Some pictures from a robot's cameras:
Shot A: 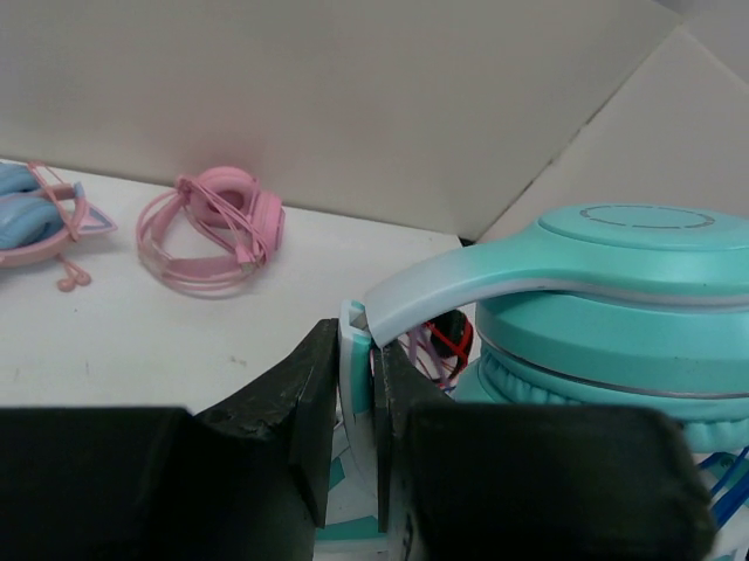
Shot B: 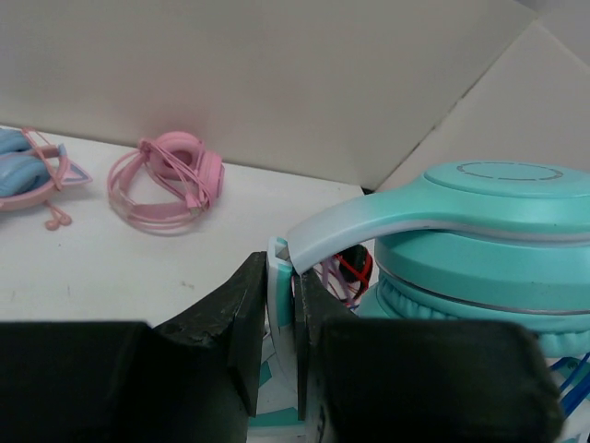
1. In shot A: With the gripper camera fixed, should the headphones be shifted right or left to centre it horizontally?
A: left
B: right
B
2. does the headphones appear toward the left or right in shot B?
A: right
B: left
B
